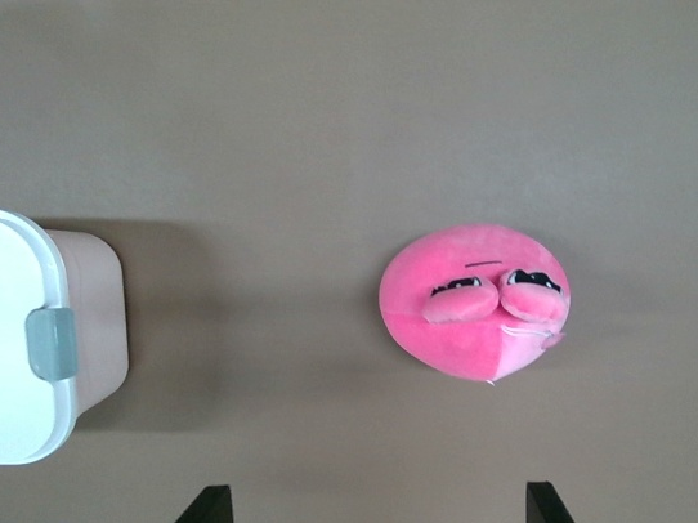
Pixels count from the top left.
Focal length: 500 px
From the jaws, how far left or right is the lid at (36,321) (centimetres)?

left 31.9 centimetres

The toy at (474,299) is the target. How far do I shift sideways and vertically to align (centimetres)?

right 6.1 centimetres, up 4.2 centimetres

In the wrist camera's image, what's the vertical gap between the lid at (36,321) and the gripper's pointing direction (centimetres)?

up 1.9 centimetres

